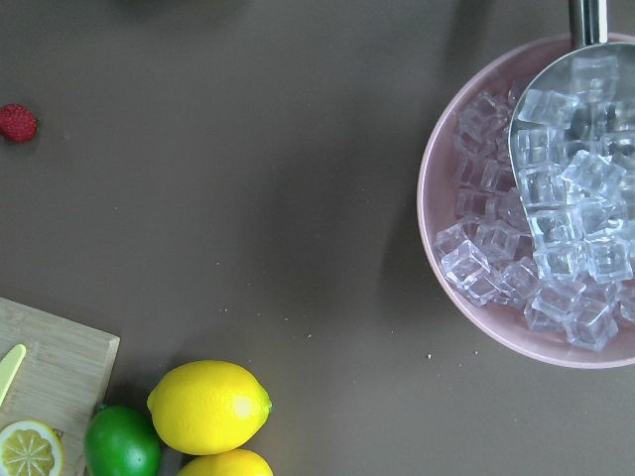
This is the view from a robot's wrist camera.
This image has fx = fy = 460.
(1) between the surface at (516,86) and the surface at (103,302) which is further from camera
Solution: the surface at (103,302)
(2) Given the surface at (272,422) and the surface at (589,95), return the one farther from the camera.
Solution: the surface at (272,422)
(3) Who's farther from the camera here, the surface at (451,267) or the surface at (317,259)?
Solution: the surface at (317,259)
(4) how far apart the surface at (537,256) and the surface at (317,259)
(in centimeters) A rough figure will do.
Solution: 17 centimetres
(5) Compute the depth of the surface at (537,256) in camera coordinates. (in centimeters) A rough figure will do.
Solution: 29 centimetres
(6) How far is the surface at (589,95) away from the surface at (103,302), in centimeters? A rough figure will do.
Solution: 39 centimetres
